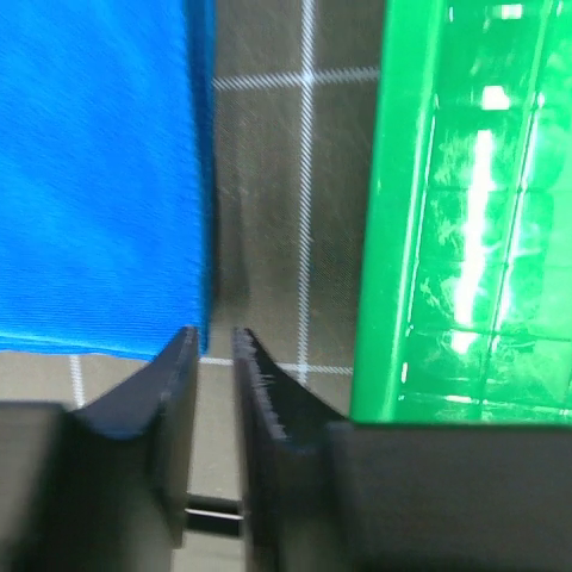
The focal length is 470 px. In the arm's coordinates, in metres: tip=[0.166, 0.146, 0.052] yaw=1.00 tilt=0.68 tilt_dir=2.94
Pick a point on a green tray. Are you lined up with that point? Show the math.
Green tray: pixel (480, 312)
Where the gripper would land if lowered vertically: (243, 306)
Gap right in the picture: about 0.085 m
Gap up in the picture: about 0.006 m
Picture right, in the arm's axes = (cos(yaw), sin(yaw)) = (cos(1.00), sin(1.00)) = (0.540, 0.841)
Picture up, in the arm's axes = (-sin(yaw), cos(yaw)) = (-0.841, 0.540)
Move = gap right * picture right + gap up * picture up = 0.085 * (0.540, 0.841) + 0.006 * (-0.841, 0.540) = (0.041, 0.075) m
Goal = tip + move = (0.166, 0.146) + (0.041, 0.075) = (0.207, 0.221) m
Distance to move = sqrt(0.041^2 + 0.075^2) = 0.085 m
Lined up (within 0.02 m)? 0.085 >= 0.02, so no
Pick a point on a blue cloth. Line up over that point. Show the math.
Blue cloth: pixel (25, 149)
Where the gripper would land if lowered vertically: (243, 306)
Gap right in the picture: about -0.086 m
Gap up in the picture: about 0.060 m
Picture right, in the arm's axes = (cos(yaw), sin(yaw)) = (cos(1.00), sin(1.00)) = (0.540, 0.841)
Picture up, in the arm's axes = (-sin(yaw), cos(yaw)) = (-0.841, 0.540)
Move = gap right * picture right + gap up * picture up = -0.086 * (0.540, 0.841) + 0.060 * (-0.841, 0.540) = (-0.097, -0.040) m
Goal = tip + move = (0.166, 0.146) + (-0.097, -0.040) = (0.069, 0.106) m
Distance to move = sqrt((-0.097)^2 + (-0.040)^2) = 0.105 m
Already lined up (within 0.02 m)? 0.105 >= 0.02, so no
